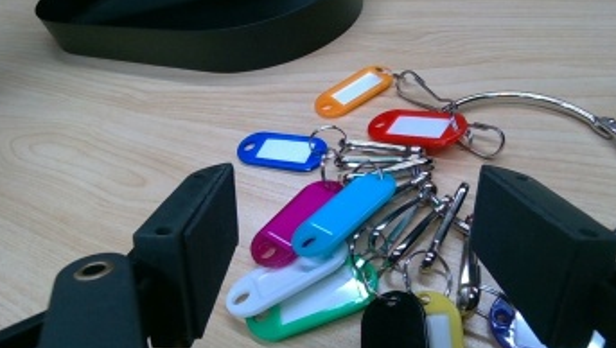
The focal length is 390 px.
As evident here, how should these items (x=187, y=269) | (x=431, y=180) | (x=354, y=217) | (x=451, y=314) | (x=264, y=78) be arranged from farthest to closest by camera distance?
(x=264, y=78) → (x=431, y=180) → (x=354, y=217) → (x=451, y=314) → (x=187, y=269)

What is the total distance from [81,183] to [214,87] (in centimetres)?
9.4

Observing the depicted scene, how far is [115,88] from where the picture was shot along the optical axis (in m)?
0.27

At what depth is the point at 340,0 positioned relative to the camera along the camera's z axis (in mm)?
247

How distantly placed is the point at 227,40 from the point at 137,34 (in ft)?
0.25

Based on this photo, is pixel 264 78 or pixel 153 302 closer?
pixel 153 302

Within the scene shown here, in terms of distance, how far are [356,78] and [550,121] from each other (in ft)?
0.32

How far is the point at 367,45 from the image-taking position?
0.25 metres

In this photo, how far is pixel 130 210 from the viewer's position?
0.19m

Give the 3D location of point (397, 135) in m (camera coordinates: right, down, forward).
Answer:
(0.041, -0.017, 0.175)

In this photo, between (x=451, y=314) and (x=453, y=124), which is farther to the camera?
(x=453, y=124)

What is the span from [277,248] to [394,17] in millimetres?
191

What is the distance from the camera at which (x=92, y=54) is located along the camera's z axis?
12.42 inches

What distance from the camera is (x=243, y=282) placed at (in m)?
0.14

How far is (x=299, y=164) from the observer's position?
0.596ft

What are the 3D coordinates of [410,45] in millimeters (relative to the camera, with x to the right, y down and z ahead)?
(63, -78, 236)

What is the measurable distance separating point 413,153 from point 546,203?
91mm

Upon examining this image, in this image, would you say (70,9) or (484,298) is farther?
(70,9)

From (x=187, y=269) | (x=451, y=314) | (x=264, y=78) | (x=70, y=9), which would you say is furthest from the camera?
(x=70, y=9)

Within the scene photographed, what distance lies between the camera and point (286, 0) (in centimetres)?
31.5

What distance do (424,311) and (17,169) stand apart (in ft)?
0.78

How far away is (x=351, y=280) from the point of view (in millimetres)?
134

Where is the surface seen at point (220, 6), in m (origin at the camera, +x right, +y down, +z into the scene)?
(-0.075, -0.144, 0.337)
